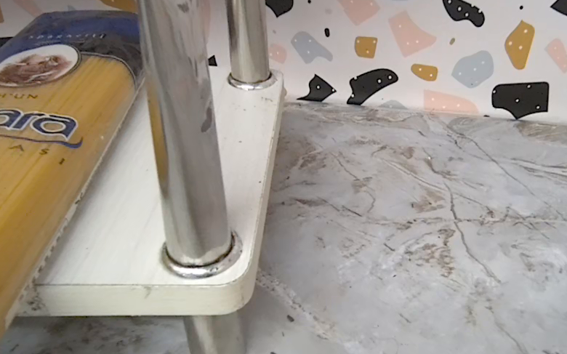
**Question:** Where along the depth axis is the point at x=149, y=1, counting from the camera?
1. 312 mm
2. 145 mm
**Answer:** 2

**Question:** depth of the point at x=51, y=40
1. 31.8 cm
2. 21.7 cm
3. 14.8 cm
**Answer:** 1

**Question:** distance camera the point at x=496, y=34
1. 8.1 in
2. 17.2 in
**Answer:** 2

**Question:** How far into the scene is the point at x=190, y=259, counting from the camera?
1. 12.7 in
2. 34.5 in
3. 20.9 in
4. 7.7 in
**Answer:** 4

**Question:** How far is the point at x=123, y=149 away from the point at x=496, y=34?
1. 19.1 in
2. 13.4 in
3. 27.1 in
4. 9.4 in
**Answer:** 2

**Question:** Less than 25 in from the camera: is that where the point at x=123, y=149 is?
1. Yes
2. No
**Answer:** 1

